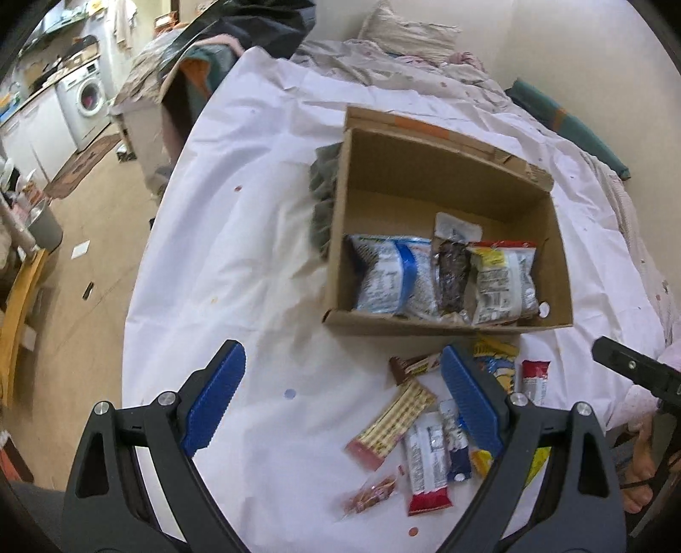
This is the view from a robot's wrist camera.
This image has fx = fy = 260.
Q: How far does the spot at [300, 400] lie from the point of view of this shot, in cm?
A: 22 centimetres or so.
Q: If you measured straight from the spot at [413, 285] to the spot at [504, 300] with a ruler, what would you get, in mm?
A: Estimated: 120 millimetres.
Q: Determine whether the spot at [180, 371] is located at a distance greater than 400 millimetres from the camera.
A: nope
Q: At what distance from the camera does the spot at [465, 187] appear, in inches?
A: 11 inches, roughly.
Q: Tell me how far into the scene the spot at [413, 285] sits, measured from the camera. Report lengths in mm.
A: Maybe 252 millimetres.
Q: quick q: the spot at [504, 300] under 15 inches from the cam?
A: yep
